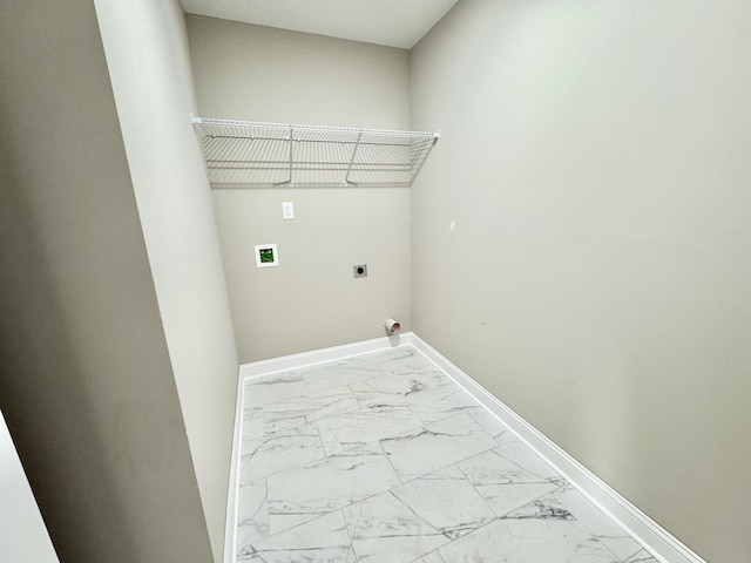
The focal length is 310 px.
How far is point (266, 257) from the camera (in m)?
2.041
